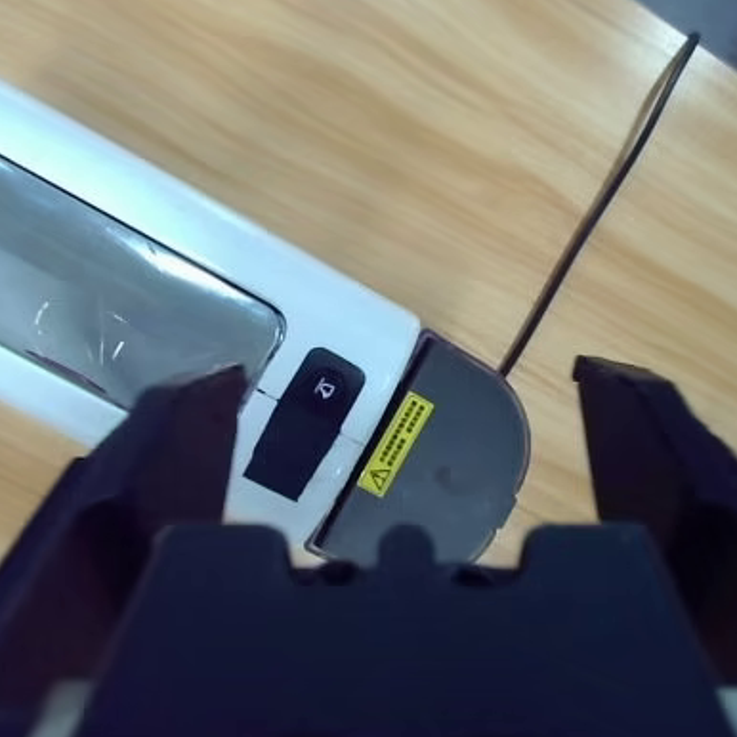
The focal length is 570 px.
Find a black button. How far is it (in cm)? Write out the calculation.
Position in the image: (298, 438)
Endpoints: (268, 487), (341, 360)
Apparent size = √((341 − 268)² + (487 − 360)²) = 146 px
Physical size ≈ 4.7 cm
Distance = focal length × physical size / apparent size = 570 × 4.7 / 146 = 18.3 cm
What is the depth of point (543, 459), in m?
0.42
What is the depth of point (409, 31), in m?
0.40
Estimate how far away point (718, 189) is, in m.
0.43
